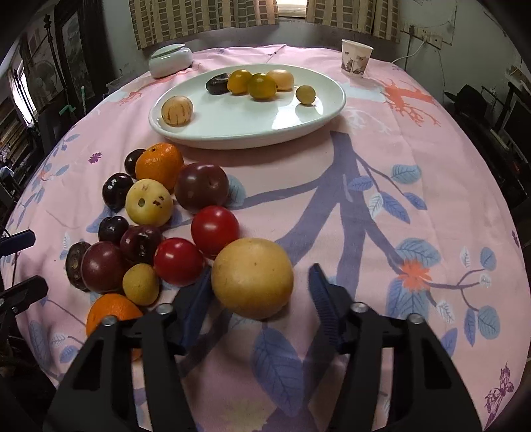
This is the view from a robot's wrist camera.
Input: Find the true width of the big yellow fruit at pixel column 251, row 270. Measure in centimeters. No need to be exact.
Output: About 4 centimeters.
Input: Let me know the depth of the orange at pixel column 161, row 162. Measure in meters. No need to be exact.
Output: About 0.15 meters.
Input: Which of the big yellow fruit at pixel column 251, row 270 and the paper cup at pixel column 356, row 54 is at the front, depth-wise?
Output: The big yellow fruit.
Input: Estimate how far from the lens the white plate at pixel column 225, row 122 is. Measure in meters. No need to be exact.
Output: About 0.22 meters.
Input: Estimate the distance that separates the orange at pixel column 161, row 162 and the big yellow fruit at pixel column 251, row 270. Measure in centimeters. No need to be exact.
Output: About 12 centimeters.
